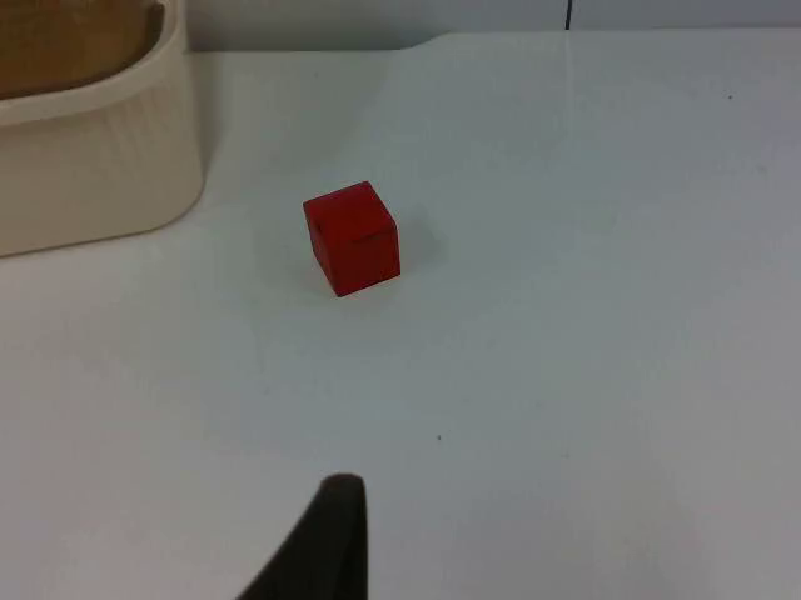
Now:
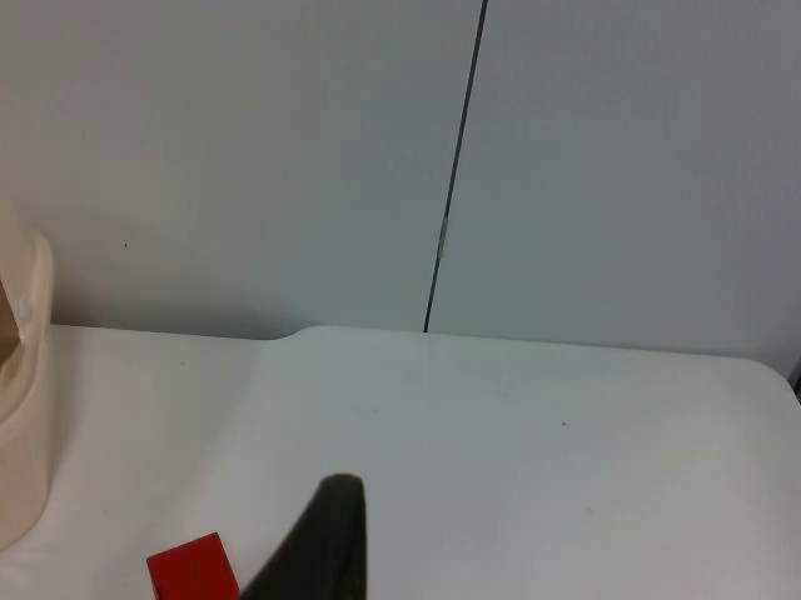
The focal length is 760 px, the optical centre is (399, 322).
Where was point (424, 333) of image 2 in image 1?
[566, 30]
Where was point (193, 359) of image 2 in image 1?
[325, 72]
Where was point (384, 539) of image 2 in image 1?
[537, 205]
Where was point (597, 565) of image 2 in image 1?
[775, 216]
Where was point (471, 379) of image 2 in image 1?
[621, 68]
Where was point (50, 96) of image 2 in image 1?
out of view
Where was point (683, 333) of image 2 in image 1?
out of view
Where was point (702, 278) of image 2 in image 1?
out of view
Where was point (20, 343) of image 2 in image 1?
[161, 7]
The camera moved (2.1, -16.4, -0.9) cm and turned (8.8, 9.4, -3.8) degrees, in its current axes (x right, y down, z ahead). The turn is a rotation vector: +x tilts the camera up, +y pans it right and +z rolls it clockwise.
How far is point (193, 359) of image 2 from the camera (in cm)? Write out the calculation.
In image 1: (325, 72)
Lens distortion: small
Corrected for the turn = (325, 72) rotated by (-8.8, -9.4, 3.8) degrees = (214, 183)
Parallax in y = 183 - 359 = -176 px
Pixels from centre = 183 - 322 = -139 px
Depth = (focal length * move down - pixels from centre * move ahead) / parallax = (760 * (-16.4) - (-139) * (-0.9)) / (-176) = (-12464 - 125.1) / (-176) = -12589.1 / (-176) = 71.5 cm
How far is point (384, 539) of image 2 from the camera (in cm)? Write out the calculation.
In image 1: (537, 205)
Lens distortion: small
Corrected for the turn = (537, 205) rotated by (-8.8, -9.4, 3.8) degrees = (413, 329)
Parallax in y = 329 - 539 = -210 px
Pixels from centre = 329 - 322 = 7 px
Depth = (focal length * move down - pixels from centre * move ahead) / parallax = (760 * (-16.4) - 7 * (-0.9)) / (-210) = (-12464 - (-6.3)) / (-210) = -12457.7 / (-210) = 59.3 cm
